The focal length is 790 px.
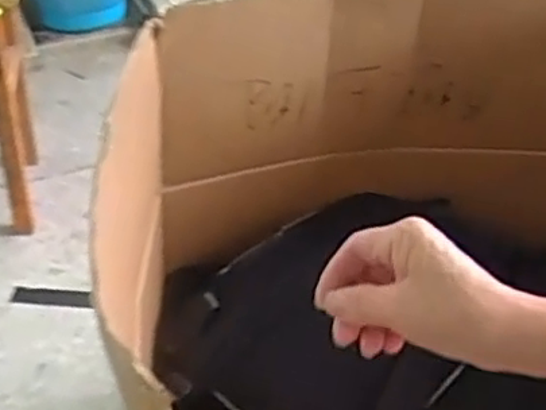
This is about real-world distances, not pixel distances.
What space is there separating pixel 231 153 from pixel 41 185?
2.293 ft

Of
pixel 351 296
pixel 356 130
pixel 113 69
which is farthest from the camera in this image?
pixel 113 69

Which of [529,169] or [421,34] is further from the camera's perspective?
[529,169]

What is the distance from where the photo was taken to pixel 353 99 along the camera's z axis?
99.1cm

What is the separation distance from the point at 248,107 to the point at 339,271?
0.506 m

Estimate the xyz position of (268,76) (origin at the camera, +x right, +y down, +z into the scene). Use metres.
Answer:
(-0.004, -0.152, 0.925)

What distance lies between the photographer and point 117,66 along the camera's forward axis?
1.885 m

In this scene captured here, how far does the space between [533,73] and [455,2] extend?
0.147 metres

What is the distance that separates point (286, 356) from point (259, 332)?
0.144ft

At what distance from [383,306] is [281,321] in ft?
1.643

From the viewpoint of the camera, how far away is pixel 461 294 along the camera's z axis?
1.327 feet

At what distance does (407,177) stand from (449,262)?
67.6 centimetres

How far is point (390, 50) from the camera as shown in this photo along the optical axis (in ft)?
3.123

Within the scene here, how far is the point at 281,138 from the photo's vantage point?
99.8 cm

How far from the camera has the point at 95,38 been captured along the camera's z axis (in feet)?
6.338

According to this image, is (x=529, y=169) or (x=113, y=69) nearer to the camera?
(x=529, y=169)

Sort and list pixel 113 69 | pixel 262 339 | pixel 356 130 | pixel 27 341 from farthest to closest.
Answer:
pixel 113 69 → pixel 27 341 → pixel 356 130 → pixel 262 339

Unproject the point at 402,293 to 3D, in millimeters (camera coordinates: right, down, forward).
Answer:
(69, 46, 421)

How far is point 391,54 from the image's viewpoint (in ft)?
3.138

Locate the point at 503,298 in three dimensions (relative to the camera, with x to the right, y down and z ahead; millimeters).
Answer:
(117, 47, 401)

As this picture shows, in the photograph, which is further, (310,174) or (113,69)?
(113,69)

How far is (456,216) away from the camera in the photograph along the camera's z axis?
111.4 centimetres

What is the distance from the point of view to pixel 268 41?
89.1cm
